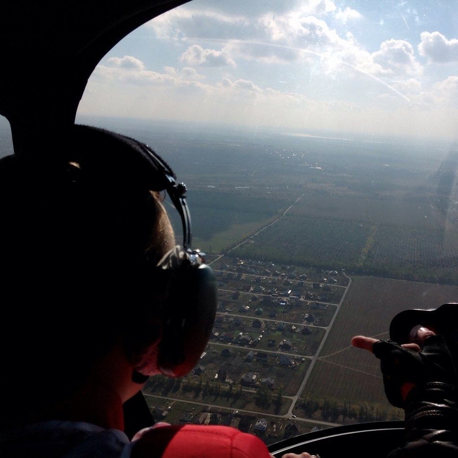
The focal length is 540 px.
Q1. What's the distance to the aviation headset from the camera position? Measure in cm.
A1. Approx. 49.9 centimetres

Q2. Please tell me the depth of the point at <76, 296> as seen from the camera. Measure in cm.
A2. Approx. 44.9 centimetres

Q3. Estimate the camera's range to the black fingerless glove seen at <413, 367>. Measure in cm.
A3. Approx. 63.4 centimetres

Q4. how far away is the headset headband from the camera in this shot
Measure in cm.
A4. Approx. 49.8 centimetres

